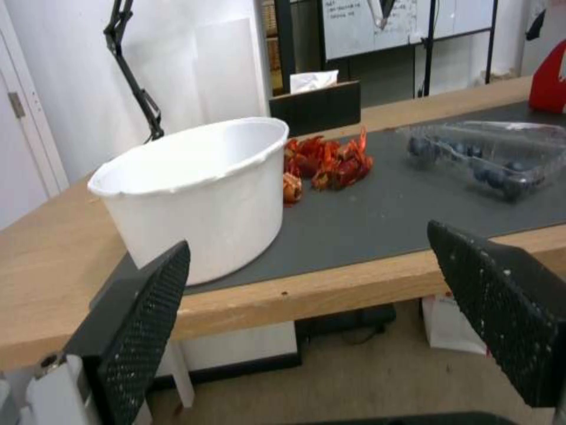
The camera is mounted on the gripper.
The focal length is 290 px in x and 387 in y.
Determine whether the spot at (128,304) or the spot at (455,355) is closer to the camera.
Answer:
The spot at (128,304).
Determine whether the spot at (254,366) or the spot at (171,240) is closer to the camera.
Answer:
The spot at (171,240).
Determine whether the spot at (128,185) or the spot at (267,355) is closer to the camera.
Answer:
The spot at (128,185).
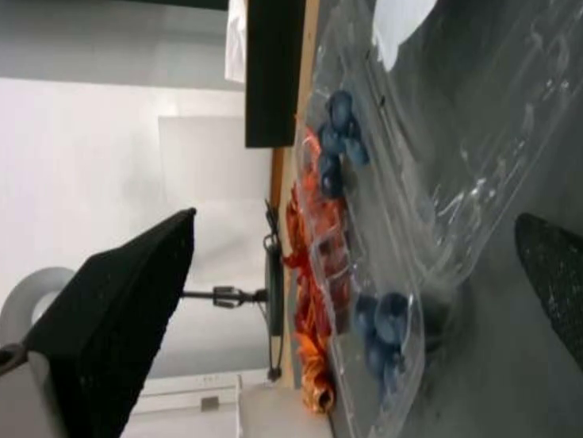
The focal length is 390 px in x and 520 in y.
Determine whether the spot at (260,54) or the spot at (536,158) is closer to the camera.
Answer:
The spot at (536,158).
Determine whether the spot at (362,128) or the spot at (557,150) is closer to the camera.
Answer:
The spot at (557,150).
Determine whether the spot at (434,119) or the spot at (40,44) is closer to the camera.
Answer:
The spot at (434,119).
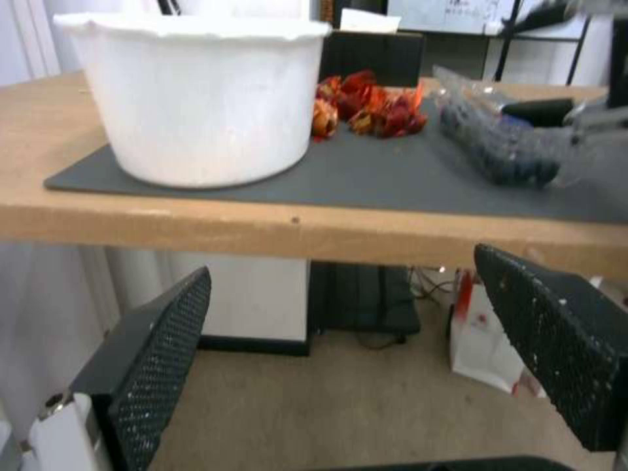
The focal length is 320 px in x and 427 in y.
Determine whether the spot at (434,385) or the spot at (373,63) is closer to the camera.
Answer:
The spot at (373,63).
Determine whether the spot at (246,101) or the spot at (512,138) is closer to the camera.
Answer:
The spot at (246,101).
